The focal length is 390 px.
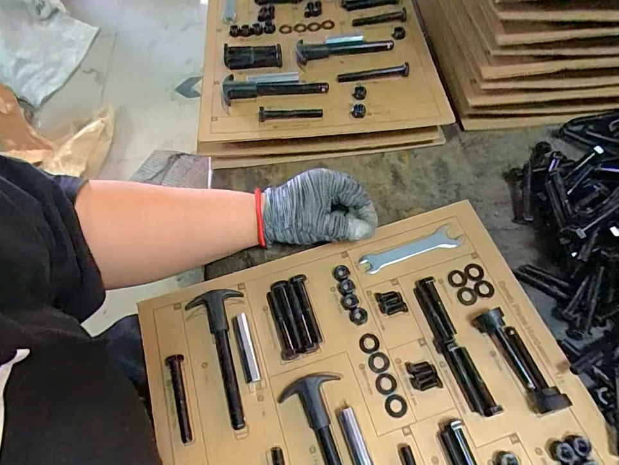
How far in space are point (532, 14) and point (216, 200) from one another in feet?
1.256

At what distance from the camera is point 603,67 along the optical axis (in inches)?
18.59

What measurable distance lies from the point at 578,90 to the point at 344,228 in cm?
36.4

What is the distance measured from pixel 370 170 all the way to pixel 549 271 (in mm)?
229

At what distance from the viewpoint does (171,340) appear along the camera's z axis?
396mm

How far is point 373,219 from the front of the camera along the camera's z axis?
0.415 meters

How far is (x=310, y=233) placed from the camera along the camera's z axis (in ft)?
1.281

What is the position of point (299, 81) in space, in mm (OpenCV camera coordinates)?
(-12, -190, 494)

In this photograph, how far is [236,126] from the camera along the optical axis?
0.465 meters

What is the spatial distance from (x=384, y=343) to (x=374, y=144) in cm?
24.4

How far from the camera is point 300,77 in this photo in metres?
0.496

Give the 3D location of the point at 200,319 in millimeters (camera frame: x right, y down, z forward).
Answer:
(-111, 88, 400)

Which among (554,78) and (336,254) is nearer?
(336,254)

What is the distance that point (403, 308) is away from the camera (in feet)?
1.308

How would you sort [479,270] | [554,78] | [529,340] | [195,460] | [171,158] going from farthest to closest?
[171,158]
[554,78]
[479,270]
[529,340]
[195,460]

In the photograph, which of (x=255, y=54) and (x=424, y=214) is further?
(x=255, y=54)

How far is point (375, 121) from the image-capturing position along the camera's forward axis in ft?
1.549

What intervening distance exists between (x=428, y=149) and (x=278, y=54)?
0.753 ft

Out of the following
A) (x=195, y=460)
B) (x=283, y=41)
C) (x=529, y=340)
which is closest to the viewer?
(x=195, y=460)

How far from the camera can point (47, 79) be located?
5.015 ft

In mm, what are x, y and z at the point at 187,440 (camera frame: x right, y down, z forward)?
(-109, 186, 351)

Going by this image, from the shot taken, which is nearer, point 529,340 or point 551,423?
point 551,423

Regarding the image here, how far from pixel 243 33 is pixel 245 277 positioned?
0.370m
